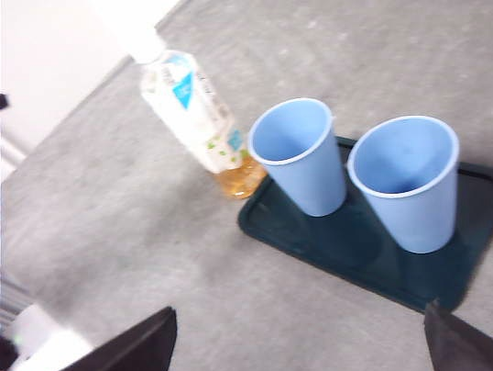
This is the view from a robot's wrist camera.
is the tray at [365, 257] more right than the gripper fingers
Yes.
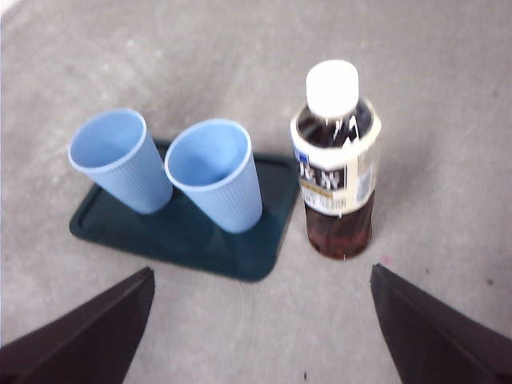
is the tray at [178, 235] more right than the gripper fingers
No.
